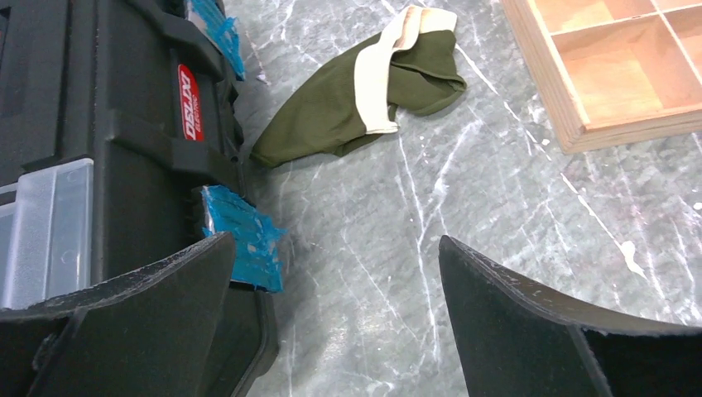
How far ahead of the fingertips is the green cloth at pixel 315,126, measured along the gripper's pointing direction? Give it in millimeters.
224mm
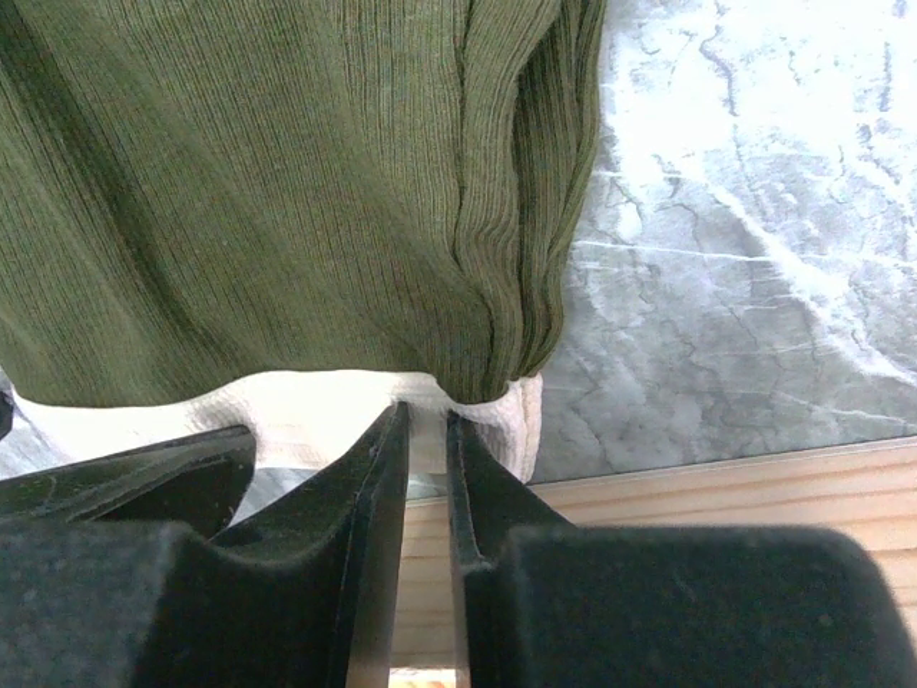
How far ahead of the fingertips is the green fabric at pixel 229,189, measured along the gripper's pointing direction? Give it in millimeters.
13mm
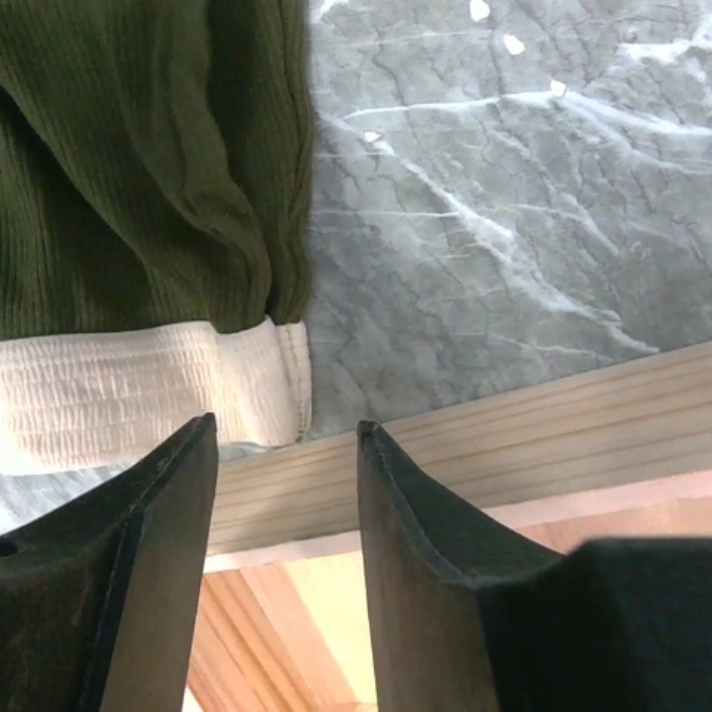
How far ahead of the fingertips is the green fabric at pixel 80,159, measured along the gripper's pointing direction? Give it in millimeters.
57mm
